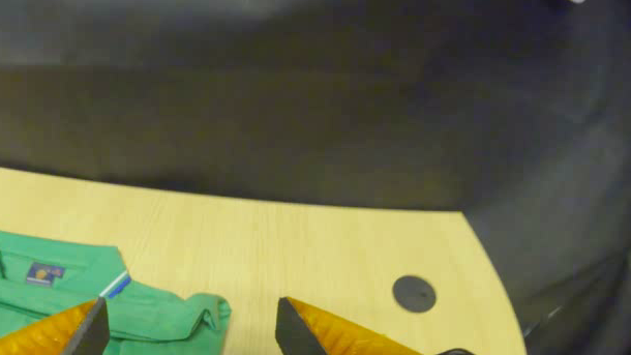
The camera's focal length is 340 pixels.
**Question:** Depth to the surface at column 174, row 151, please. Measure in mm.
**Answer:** 342 mm

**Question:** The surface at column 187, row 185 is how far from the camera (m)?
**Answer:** 0.380 m

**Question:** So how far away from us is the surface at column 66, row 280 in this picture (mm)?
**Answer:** 220 mm

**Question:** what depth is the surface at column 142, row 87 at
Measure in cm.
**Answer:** 28.1 cm

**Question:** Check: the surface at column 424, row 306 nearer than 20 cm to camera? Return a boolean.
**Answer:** False

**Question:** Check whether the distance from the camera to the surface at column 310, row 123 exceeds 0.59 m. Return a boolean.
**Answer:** False

